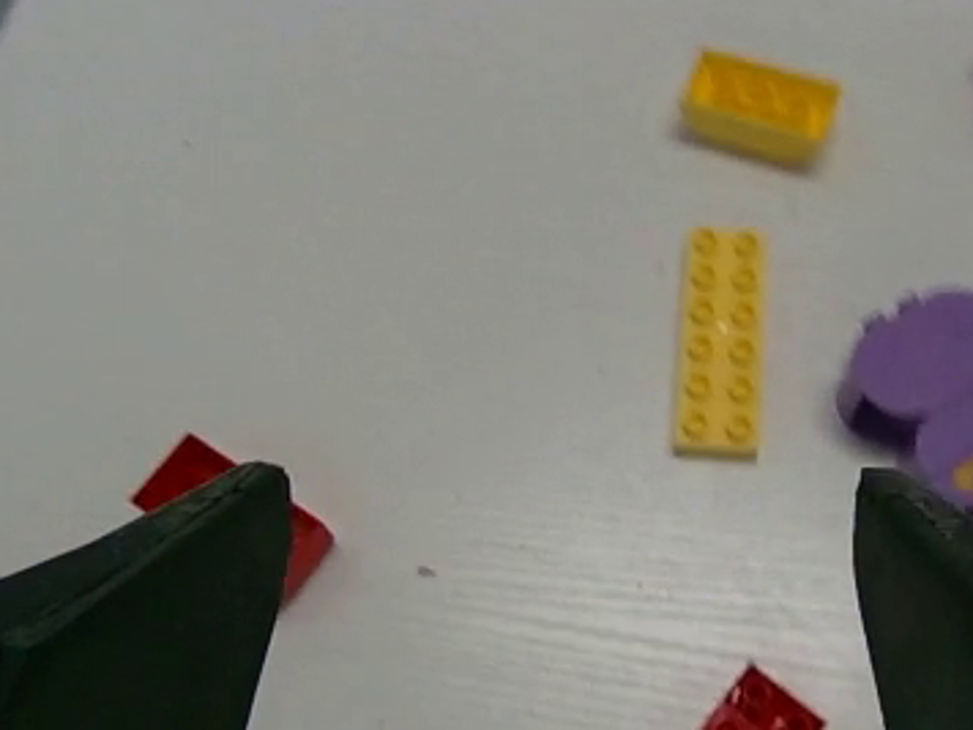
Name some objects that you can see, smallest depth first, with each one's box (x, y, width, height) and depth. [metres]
yellow toy brick: [672, 227, 93, 232], 0.407 m
yellow toy brick: [681, 49, 161, 118], 0.456 m

